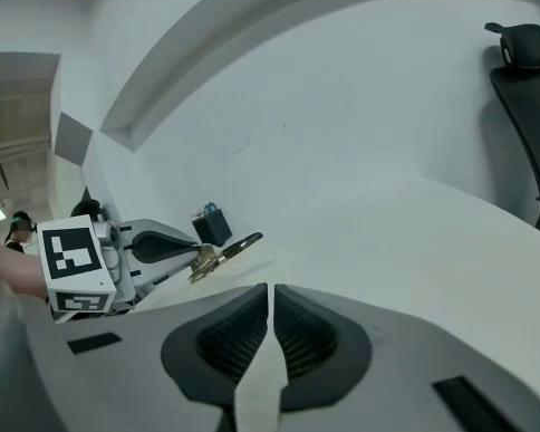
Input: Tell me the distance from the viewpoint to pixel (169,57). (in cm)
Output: about 42.4 centimetres
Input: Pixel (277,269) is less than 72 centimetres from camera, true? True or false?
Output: true
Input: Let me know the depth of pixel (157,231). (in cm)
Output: about 22.2 centimetres
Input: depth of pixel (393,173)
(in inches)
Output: about 16.8 inches
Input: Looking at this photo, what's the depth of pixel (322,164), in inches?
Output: about 19.2 inches
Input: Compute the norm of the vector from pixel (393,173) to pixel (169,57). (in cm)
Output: about 90.1 centimetres
